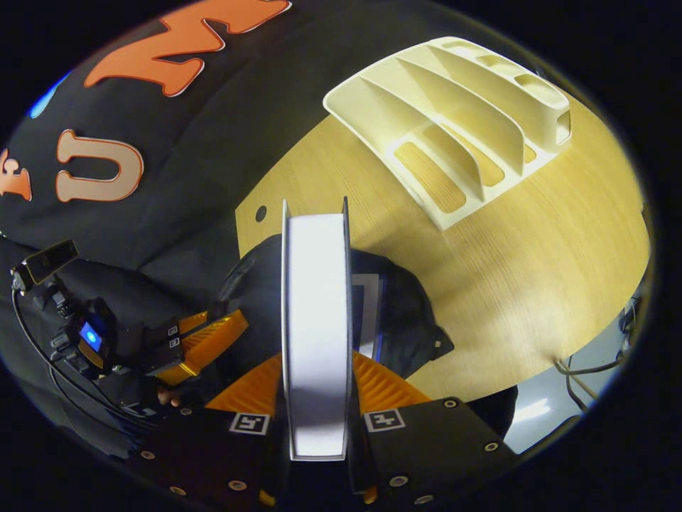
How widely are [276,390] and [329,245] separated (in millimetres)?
88

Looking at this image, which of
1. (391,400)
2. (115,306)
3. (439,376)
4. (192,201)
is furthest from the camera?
(192,201)

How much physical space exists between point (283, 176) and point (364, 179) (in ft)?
0.973

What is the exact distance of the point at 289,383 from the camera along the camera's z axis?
9.5cm

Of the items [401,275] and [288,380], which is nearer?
[288,380]

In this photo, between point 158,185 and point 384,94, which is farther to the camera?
point 158,185

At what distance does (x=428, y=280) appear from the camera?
32.4 cm

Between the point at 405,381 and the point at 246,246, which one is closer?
the point at 405,381

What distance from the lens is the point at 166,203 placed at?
0.571 metres

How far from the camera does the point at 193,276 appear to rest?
84.9 cm

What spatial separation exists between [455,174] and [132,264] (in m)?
1.199

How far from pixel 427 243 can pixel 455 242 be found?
0.149 ft

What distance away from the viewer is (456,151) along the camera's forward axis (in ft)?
1.021

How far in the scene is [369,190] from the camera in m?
0.425

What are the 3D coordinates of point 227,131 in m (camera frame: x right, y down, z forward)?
(-0.275, -0.370, 0.456)

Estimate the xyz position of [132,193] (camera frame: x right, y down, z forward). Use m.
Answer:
(-0.610, -0.224, 0.449)

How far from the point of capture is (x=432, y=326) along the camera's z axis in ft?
0.971

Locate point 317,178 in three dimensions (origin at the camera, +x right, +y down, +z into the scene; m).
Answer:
(-0.053, -0.214, 0.527)

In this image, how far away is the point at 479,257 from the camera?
0.280 meters

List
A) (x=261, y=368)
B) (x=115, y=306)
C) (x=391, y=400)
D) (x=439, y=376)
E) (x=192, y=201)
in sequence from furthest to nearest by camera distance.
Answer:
1. (x=192, y=201)
2. (x=115, y=306)
3. (x=439, y=376)
4. (x=261, y=368)
5. (x=391, y=400)

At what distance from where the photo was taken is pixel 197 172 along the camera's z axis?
534mm

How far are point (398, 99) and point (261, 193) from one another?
0.533 meters

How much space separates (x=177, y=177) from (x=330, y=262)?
0.661 metres
